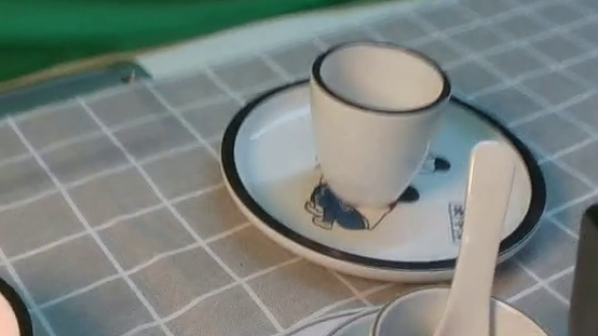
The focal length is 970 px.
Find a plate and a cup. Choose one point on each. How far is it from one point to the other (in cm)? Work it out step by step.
Plate: pixel (396, 245), depth: about 53.7 cm
Cup: pixel (382, 89), depth: about 56.1 cm
Difference in the image plane: about 8.5 cm
Depth difference = 56.1 - 53.7 = 2.4 cm
Distance = sqrt(difference in the image plane^2 + depth difference^2) = sqrt(8.5^2 + 2.4^2) = 8.8 cm
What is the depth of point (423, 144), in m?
0.537
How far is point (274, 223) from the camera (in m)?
0.517
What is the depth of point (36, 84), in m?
0.653
